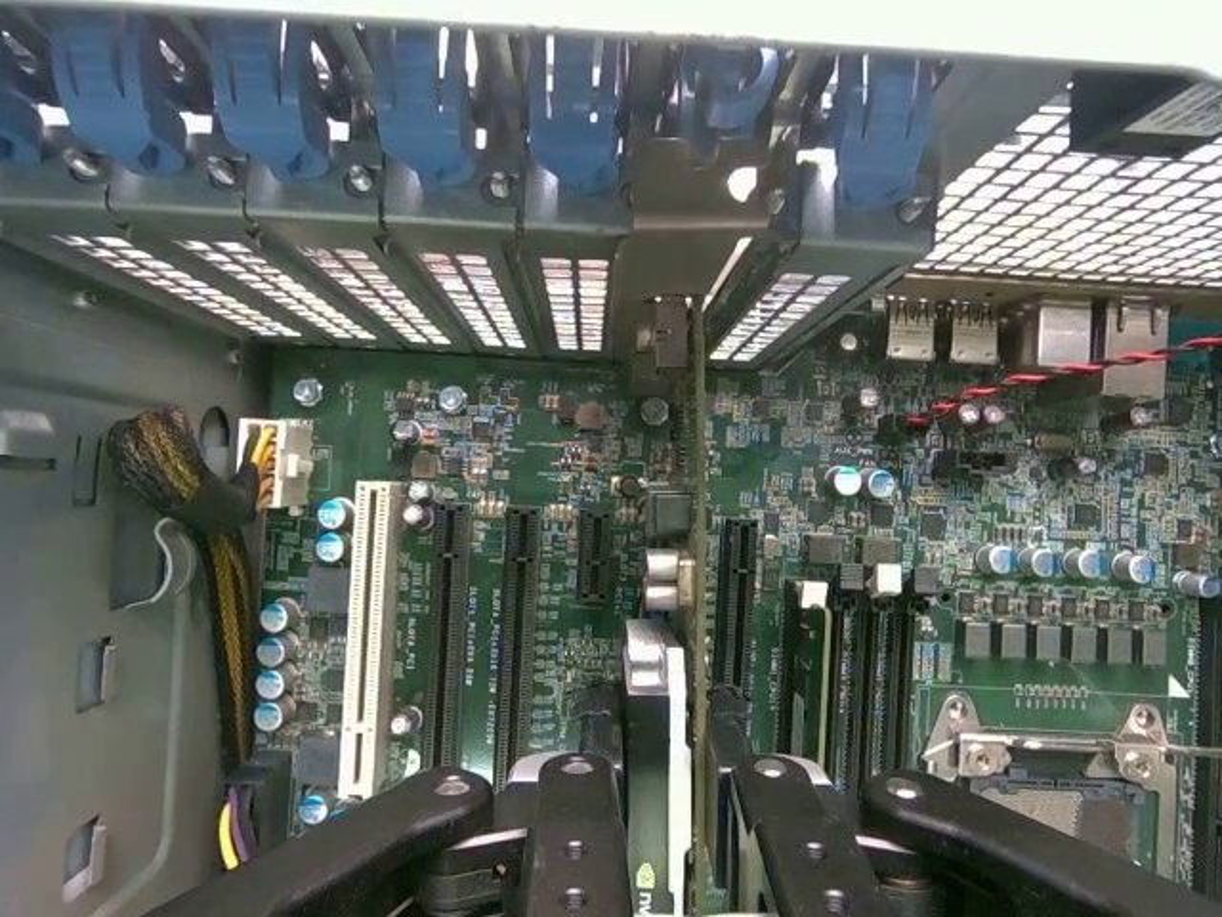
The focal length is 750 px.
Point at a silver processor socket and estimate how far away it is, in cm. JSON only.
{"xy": [1043, 767], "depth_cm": 21.5}
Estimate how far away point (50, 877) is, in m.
0.147
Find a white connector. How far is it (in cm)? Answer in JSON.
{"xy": [363, 640], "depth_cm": 20.2}
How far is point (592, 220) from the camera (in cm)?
11.1
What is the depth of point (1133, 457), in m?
0.222
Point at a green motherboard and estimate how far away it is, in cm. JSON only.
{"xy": [516, 440], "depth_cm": 21.8}
